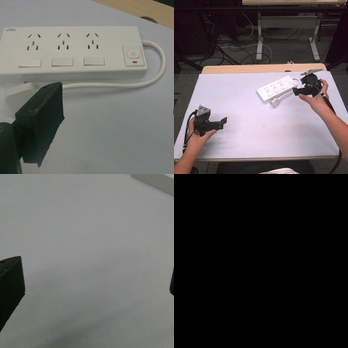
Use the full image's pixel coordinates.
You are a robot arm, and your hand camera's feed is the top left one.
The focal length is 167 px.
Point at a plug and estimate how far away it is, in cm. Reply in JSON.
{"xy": [18, 94], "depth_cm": 19.3}
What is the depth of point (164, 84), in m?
0.25
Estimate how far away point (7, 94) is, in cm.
19.0
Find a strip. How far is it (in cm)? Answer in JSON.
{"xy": [69, 51], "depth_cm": 24.5}
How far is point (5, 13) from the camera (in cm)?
30.6
